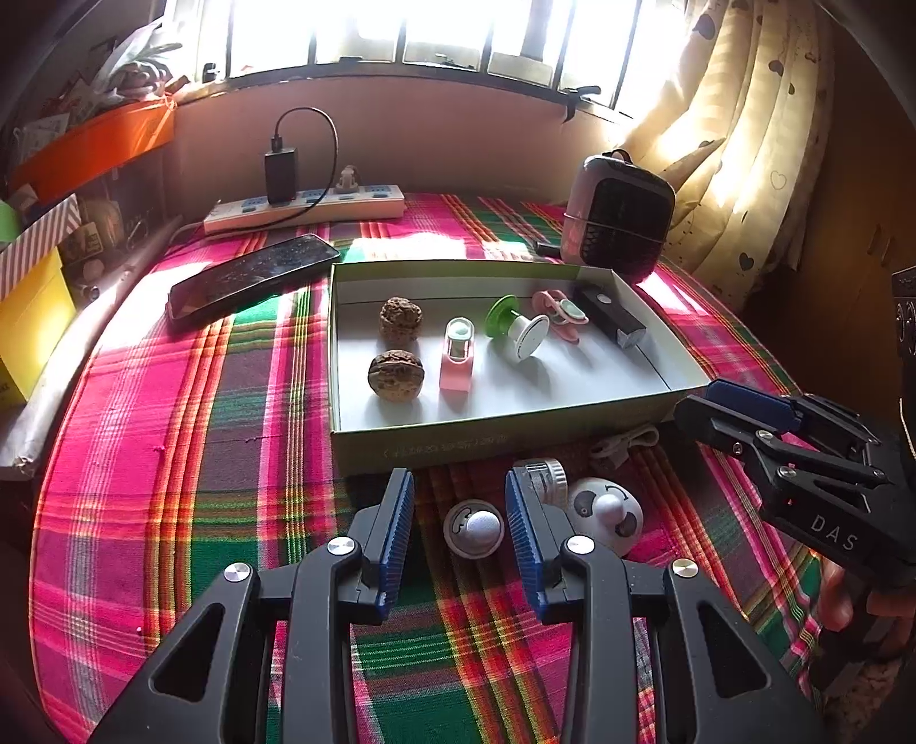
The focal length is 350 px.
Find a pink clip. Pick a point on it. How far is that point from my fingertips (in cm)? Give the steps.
Where the fingertips would meet: at (457, 480), depth ≈ 13.1 cm
Pink clip: at (551, 303), depth ≈ 25.7 cm
Ahead = object depth - fingertip depth = 25.7 - 13.1 = 12.6 cm
Right of the fingertips ≈ 7.1 cm
Down from the fingertips ≈ -10.0 cm
Straight-line distance = √(ahead² + right² + down²) = √(12.6² + 7.1² + (-10.0)²) = 17.6 cm
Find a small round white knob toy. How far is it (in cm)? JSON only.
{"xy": [472, 528], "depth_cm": 12.6}
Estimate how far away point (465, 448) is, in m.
0.164
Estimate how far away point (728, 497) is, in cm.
17.8
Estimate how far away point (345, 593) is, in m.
0.066
